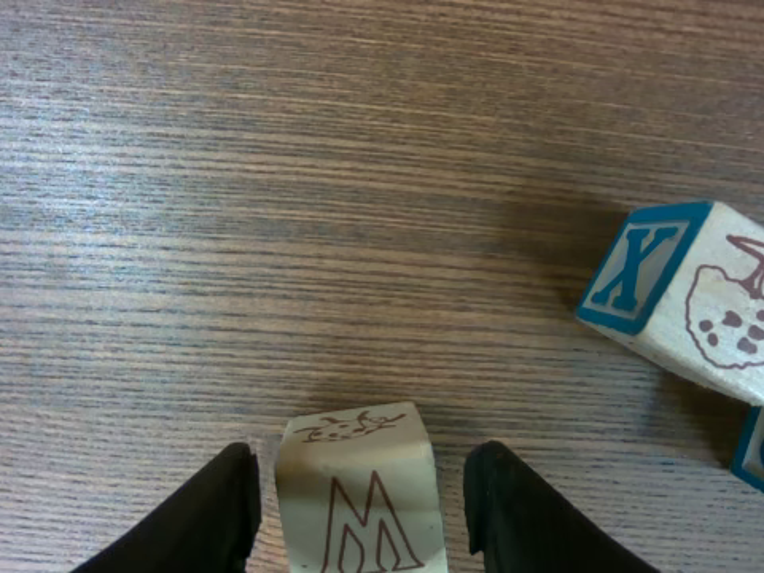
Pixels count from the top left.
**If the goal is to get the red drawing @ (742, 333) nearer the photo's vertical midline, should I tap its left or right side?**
right

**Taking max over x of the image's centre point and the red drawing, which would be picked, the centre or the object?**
the object

